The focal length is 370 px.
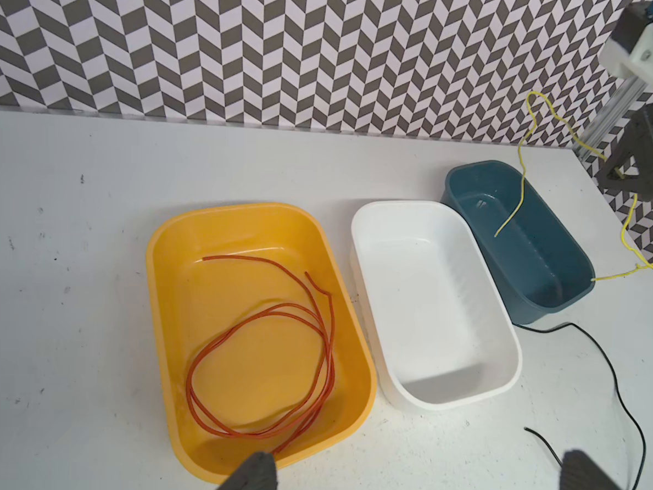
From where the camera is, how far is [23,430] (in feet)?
1.16

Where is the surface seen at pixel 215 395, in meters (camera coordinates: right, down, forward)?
(-0.102, 0.139, 0.384)

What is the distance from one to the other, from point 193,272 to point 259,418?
0.554 ft

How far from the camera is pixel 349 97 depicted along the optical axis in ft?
2.07

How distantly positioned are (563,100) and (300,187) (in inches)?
22.87

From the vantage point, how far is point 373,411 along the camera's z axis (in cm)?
39.8

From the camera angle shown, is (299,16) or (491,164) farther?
(491,164)

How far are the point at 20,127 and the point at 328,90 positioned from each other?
0.39m

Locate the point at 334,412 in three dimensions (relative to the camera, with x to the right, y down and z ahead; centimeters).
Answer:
(1.1, 16.5, 38.6)

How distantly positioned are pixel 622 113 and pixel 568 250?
0.42m

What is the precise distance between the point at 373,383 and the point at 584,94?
0.73 metres

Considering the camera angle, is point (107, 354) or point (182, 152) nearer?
point (107, 354)

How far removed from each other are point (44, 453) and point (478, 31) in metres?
0.70

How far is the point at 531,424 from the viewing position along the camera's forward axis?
410 millimetres

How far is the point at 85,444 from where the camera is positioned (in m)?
0.35

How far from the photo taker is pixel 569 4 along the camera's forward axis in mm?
546

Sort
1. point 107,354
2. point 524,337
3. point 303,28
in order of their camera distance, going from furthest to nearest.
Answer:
point 303,28, point 524,337, point 107,354

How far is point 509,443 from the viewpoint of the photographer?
1.295 feet

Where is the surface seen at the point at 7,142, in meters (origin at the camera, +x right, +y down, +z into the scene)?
(-0.354, -0.108, 0.523)

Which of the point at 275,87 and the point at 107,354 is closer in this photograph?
the point at 107,354

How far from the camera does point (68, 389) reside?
376mm

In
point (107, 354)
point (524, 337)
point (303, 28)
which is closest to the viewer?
point (107, 354)

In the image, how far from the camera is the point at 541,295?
0.52 m
